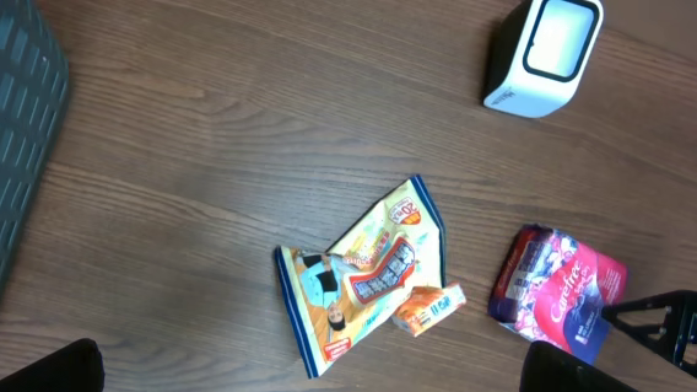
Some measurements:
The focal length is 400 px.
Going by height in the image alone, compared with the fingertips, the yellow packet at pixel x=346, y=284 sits higher.
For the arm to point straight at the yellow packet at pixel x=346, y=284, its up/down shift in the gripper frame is 171 millimetres down.
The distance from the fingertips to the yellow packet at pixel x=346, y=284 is 329 millimetres.
